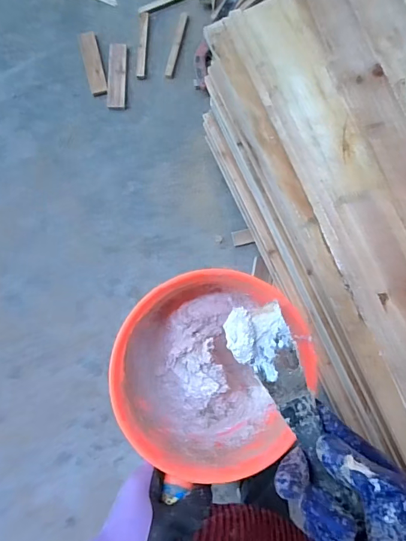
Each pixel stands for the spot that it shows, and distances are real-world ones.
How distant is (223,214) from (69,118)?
1.739 feet

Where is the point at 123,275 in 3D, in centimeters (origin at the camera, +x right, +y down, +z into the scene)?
(-22.0, 1.4, 107.4)

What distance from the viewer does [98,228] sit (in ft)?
3.539

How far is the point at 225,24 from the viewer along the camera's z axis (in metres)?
0.600

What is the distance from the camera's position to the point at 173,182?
1.115m

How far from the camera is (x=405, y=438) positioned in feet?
1.797

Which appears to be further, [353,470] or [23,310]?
[23,310]

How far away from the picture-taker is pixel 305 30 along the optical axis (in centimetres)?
59.1

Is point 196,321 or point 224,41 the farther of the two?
point 224,41

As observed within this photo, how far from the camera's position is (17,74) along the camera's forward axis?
3.879 feet

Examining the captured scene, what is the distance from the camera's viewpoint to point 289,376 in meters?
0.333

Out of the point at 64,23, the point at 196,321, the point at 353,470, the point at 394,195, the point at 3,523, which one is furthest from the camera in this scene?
the point at 64,23

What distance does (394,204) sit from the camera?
56.7cm

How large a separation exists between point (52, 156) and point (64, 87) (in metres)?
0.217

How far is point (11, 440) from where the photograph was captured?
1.074 metres

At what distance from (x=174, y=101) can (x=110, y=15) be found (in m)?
0.339

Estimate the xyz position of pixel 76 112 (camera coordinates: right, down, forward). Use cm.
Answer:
(-36.7, -46.1, 113.8)

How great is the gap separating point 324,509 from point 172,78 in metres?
1.137

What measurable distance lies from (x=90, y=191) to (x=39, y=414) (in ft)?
2.069

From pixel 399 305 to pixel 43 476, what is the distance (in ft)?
3.286

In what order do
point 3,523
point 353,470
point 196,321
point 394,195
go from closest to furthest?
point 353,470 < point 196,321 < point 394,195 < point 3,523

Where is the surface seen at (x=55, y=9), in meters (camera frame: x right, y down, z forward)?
(-0.452, -0.803, 1.201)

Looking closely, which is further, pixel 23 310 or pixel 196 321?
pixel 23 310
